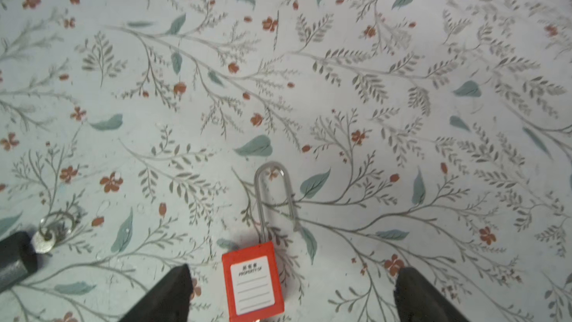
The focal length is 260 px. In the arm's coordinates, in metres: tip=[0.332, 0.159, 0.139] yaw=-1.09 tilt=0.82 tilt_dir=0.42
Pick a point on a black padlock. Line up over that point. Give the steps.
Black padlock: pixel (6, 265)
Going straight down, the gripper lands at: (281, 255)
Offset right in the image ≈ -0.196 m
Offset up in the image ≈ -0.003 m
Image right, in the arm's axes = (cos(yaw), sin(yaw)) = (cos(-1.09), sin(-1.09)) = (0.462, -0.887)
Image up, in the arm's axes = (-sin(yaw), cos(yaw)) = (0.887, 0.462)
Move = offset right · image right + offset up · image up = -0.196 · (0.462, -0.887) + (-0.003) · (0.887, 0.462) = (-0.093, 0.172) m
Goal = tip + move = (0.332, 0.159) + (-0.093, 0.172) = (0.239, 0.331) m
Length of the move = √((-0.093)² + 0.172²) = 0.196 m
Lined up to begin with (within 0.02 m)? 0.196 ≥ 0.02, so no
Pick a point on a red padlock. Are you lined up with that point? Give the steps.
Red padlock: pixel (253, 284)
Going straight down, the gripper lands at: (281, 255)
Offset right in the image ≈ -0.021 m
Offset up in the image ≈ -0.017 m
Image right, in the arm's axes = (cos(yaw), sin(yaw)) = (cos(-1.09), sin(-1.09)) = (0.462, -0.887)
Image up, in the arm's axes = (-sin(yaw), cos(yaw)) = (0.887, 0.462)
Move = offset right · image right + offset up · image up = -0.021 · (0.462, -0.887) + (-0.017) · (0.887, 0.462) = (-0.025, 0.011) m
Goal = tip + move = (0.332, 0.159) + (-0.025, 0.011) = (0.307, 0.170) m
Length of the move = √((-0.025)² + 0.011²) = 0.027 m
Lined up (within 0.02 m)? 0.027 ≥ 0.02, so no
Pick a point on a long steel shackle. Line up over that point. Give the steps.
Long steel shackle: pixel (261, 206)
Going straight down, the gripper lands at: (281, 255)
Offset right in the image ≈ -0.017 m
Offset up in the image ≈ 0.036 m
Image right, in the arm's axes = (cos(yaw), sin(yaw)) = (cos(-1.09), sin(-1.09)) = (0.462, -0.887)
Image up, in the arm's axes = (-sin(yaw), cos(yaw)) = (0.887, 0.462)
Move = offset right · image right + offset up · image up = -0.017 · (0.462, -0.887) + 0.036 · (0.887, 0.462) = (0.024, 0.032) m
Goal = tip + move = (0.332, 0.159) + (0.024, 0.032) = (0.356, 0.191) m
Length of the move = √(0.024² + 0.032²) = 0.040 m
Lined up to begin with (within 0.02 m)? 0.040 ≥ 0.02, so no
